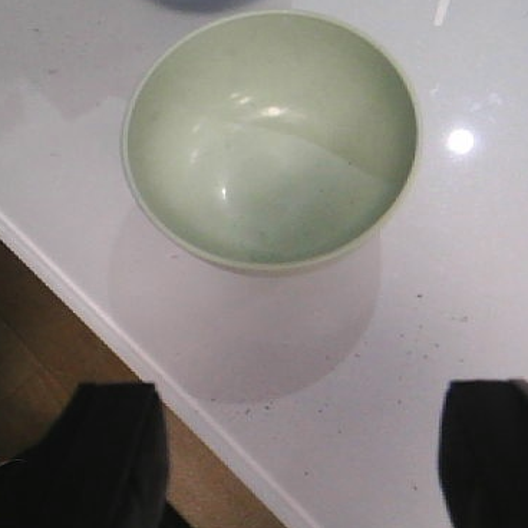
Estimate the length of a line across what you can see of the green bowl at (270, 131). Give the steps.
True size ≈ 12.8 cm
Opposite edges: (124, 141), (416, 141)
Apparent size = 416 - 124 = 292 px
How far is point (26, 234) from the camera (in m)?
0.368
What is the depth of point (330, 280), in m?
0.350
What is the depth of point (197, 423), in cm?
32.8
